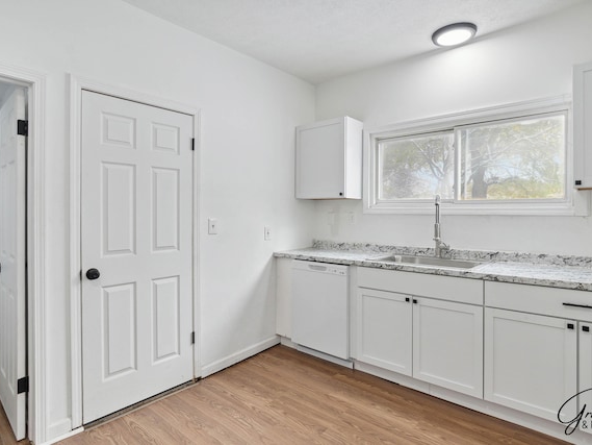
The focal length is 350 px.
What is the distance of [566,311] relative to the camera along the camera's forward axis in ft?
6.21

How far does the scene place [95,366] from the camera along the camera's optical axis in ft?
6.90

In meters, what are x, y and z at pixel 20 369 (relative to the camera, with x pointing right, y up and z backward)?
(-1.53, -0.81, -1.93)

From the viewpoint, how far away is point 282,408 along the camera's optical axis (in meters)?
2.30

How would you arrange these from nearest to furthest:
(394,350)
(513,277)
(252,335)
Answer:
(513,277) < (394,350) < (252,335)

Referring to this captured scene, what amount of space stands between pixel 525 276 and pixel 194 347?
2.28 meters

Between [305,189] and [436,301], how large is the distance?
5.47 feet

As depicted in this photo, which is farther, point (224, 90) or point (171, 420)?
point (224, 90)

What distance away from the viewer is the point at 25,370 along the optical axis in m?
1.94

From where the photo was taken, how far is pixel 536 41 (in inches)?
97.2

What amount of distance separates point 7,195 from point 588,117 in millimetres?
3548

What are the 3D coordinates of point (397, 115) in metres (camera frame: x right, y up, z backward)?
(0.93, 0.98, -3.17)

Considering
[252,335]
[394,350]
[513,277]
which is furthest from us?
[252,335]

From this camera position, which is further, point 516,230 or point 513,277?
point 516,230

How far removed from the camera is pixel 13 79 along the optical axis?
71.4 inches

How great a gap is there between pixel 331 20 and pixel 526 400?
2738 millimetres

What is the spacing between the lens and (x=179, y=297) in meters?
2.54

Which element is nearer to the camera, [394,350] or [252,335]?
[394,350]

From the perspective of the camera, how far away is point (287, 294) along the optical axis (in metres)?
3.28

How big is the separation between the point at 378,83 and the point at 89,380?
3.25 metres

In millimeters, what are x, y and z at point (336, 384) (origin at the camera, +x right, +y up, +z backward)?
(306, -1217, -2621)

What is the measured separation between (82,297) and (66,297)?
0.27 ft

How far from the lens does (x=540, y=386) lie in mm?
1977
